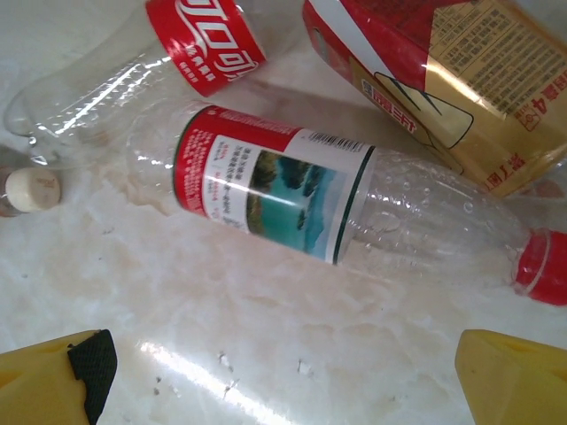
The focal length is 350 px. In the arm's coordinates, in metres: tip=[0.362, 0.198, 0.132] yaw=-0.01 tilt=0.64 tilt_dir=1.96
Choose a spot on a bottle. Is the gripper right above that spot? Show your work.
Bottle: pixel (370, 210)
Going straight down, the gripper lands at: (340, 301)
Gap right in the image ≈ 0.022 m
Gap up in the image ≈ 0.045 m
Image right, in the arm's axes = (cos(yaw), sin(yaw)) = (cos(-0.01), sin(-0.01)) = (1.000, -0.010)
Image up, in the arm's axes = (-sin(yaw), cos(yaw)) = (0.010, 1.000)
Move = gap right × image right + gap up × image up = 0.022 × (1.000, -0.010) + 0.045 × (0.010, 1.000) = (0.022, 0.045) m
New position = tip + move = (0.362, 0.198) + (0.022, 0.045) = (0.384, 0.243) m
Distance to move = √(0.022² + 0.045²) = 0.050 m
Lined up (within 0.02 m)? 0.050 ≥ 0.02, so no
